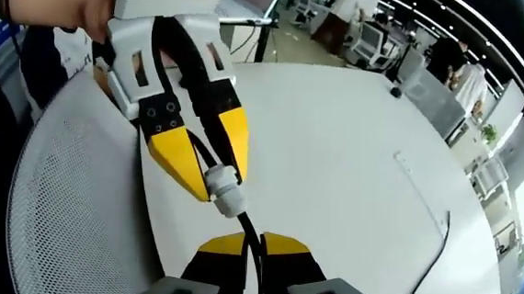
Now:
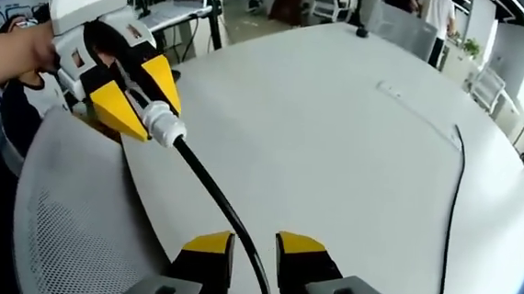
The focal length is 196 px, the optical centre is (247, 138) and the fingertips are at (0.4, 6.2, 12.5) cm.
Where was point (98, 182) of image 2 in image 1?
[107, 170]
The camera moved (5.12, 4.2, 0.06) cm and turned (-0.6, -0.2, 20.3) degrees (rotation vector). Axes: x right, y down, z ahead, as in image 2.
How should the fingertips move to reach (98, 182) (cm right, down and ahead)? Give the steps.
Match in image 1: (107, 170)
Lens distortion: too large to triangulate
Depth ≈ 22.6 cm
Right of the camera ≈ -22.3 cm
Down from the camera ≈ 6.5 cm
From the fingertips = (right, down, depth) - fingertips = (-22.3, 6.5, 22.6) - (0.4, 6.2, 12.5) = (-22.7, 0.3, 10.1) cm
Between the fingers? no
